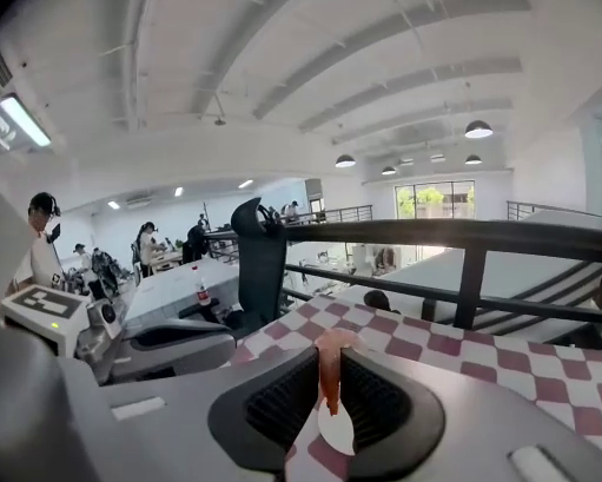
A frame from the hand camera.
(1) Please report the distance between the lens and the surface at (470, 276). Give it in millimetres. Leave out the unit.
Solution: 347
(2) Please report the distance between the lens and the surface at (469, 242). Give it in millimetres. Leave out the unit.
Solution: 336
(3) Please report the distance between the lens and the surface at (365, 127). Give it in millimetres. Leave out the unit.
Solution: 4430
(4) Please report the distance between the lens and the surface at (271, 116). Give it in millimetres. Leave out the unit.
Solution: 3946
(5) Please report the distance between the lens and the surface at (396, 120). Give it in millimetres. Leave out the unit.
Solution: 3783
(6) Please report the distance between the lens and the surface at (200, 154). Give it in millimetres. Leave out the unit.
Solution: 3547
